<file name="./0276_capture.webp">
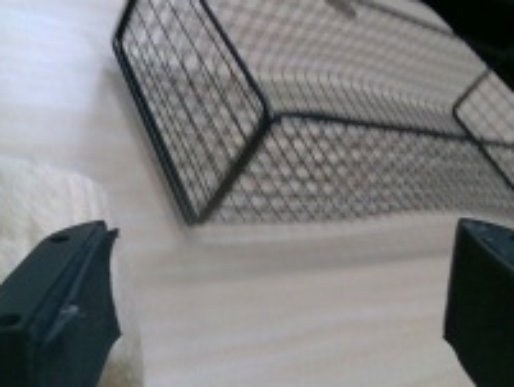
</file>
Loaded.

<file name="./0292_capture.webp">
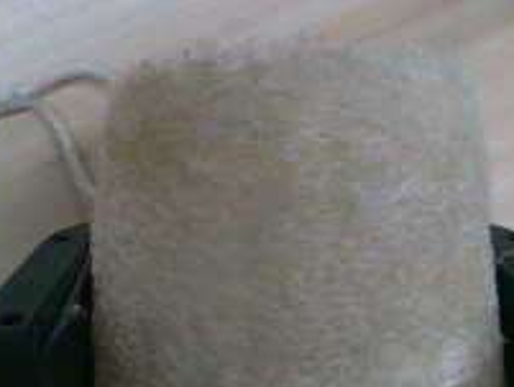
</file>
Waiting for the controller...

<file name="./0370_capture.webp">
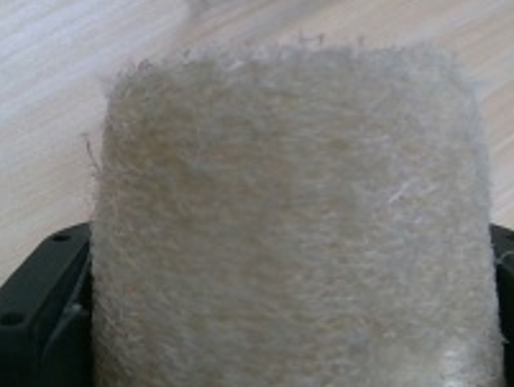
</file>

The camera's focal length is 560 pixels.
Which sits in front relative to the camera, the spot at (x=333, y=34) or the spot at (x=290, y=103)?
the spot at (x=290, y=103)
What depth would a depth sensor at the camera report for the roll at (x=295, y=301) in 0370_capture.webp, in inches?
approximately 2.7 inches
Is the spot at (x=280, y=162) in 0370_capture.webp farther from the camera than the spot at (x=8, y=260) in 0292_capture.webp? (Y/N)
N
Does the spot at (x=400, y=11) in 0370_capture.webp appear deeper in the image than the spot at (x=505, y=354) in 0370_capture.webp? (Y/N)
Y
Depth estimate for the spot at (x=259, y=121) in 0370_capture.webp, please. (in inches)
approximately 2.7 inches
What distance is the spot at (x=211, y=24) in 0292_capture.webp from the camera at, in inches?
approximately 5.0 inches
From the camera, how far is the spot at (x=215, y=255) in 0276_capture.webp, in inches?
approximately 10.7 inches
